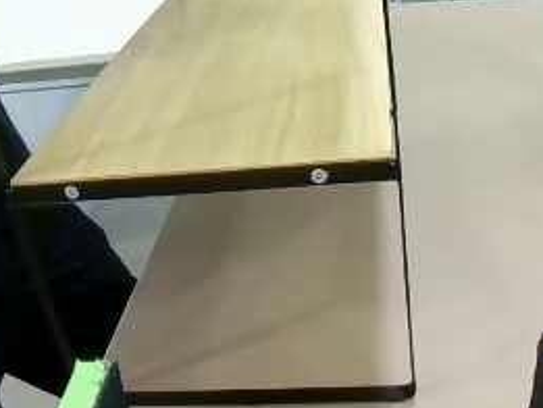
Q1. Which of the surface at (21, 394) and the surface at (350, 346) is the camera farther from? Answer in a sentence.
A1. The surface at (21, 394) is deeper.

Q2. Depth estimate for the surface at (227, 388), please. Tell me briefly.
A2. About 46.1 cm from the camera.

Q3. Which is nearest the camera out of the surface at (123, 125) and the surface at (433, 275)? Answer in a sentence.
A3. The surface at (123, 125) is closer to the camera.

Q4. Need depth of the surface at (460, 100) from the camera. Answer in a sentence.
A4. It's about 77.1 cm away.

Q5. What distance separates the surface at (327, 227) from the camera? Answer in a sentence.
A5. It's roughly 60.2 cm from the lens.

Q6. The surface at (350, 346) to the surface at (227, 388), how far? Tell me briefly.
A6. Around 8.3 cm, point to point.

